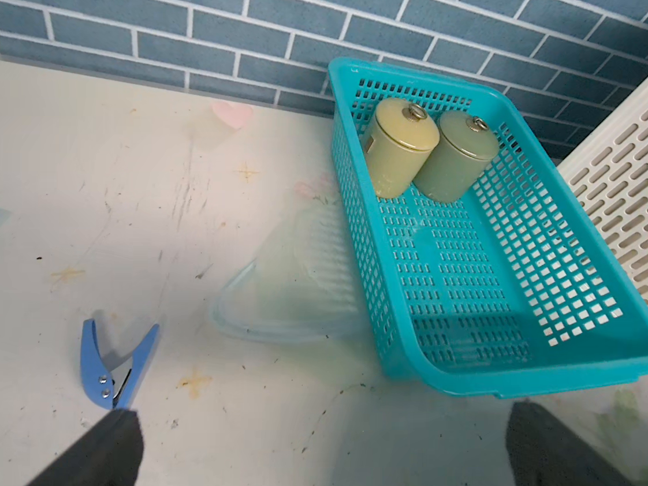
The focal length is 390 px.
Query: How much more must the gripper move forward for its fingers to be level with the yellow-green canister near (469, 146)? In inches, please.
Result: Approx. 14.3 in.
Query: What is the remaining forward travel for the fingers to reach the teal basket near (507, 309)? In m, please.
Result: Approx. 0.271 m.
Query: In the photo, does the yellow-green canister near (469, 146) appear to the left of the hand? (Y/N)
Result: N.
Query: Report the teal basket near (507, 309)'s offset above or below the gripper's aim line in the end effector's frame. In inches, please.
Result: 8.8 in down.
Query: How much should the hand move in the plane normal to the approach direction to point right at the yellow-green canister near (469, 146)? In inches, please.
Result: 6.7 in right; 2.9 in down.
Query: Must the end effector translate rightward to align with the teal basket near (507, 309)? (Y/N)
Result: Y.
